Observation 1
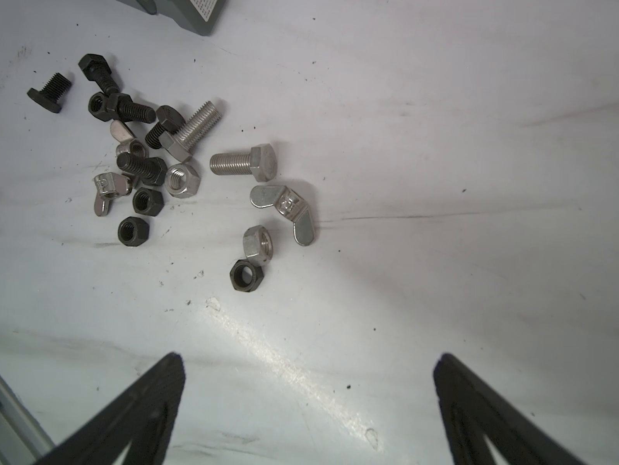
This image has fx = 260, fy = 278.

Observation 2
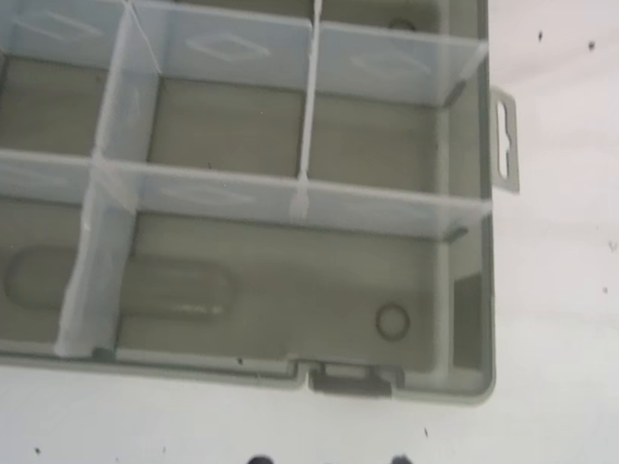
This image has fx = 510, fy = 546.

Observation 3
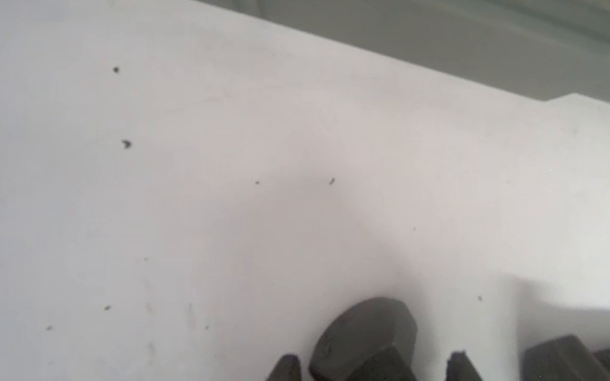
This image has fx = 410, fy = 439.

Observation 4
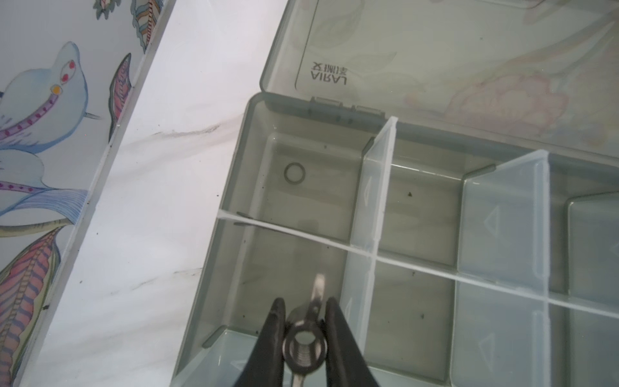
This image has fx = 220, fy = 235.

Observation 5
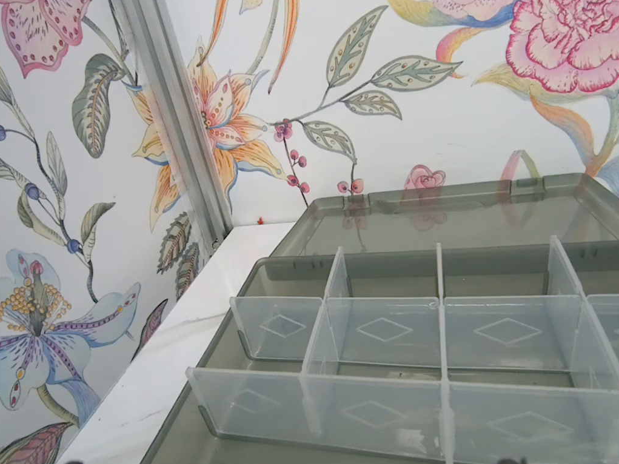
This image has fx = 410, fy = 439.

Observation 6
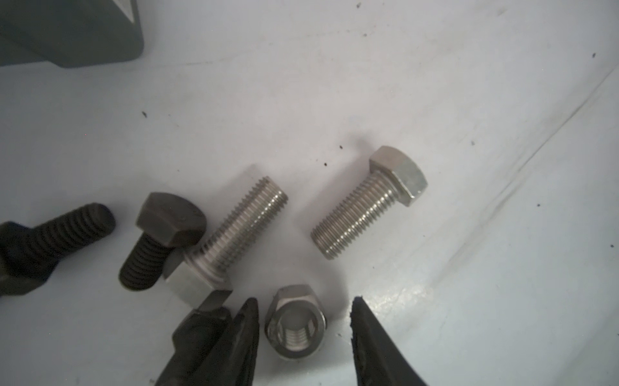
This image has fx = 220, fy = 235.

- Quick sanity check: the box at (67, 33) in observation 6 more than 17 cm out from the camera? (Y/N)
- N
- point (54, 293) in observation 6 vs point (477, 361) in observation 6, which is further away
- point (477, 361) in observation 6
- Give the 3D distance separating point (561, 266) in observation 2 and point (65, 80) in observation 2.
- 25.4 cm
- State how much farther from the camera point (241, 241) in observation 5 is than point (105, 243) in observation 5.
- 9.6 cm
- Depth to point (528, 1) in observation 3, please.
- 5.5 cm
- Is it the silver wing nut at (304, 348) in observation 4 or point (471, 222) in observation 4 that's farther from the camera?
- point (471, 222) in observation 4
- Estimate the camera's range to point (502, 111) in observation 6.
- 11.5 cm
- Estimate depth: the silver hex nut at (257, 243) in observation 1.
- 17.4 cm
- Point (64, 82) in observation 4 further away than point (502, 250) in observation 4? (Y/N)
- Y
